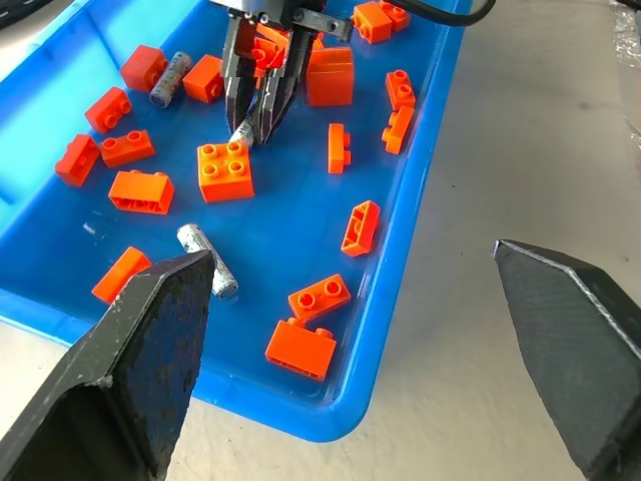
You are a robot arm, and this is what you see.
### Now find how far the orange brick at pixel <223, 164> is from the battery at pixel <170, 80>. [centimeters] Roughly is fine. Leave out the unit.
9

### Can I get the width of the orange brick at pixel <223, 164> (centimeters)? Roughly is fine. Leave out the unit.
3

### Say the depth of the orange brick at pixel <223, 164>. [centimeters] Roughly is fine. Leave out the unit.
23

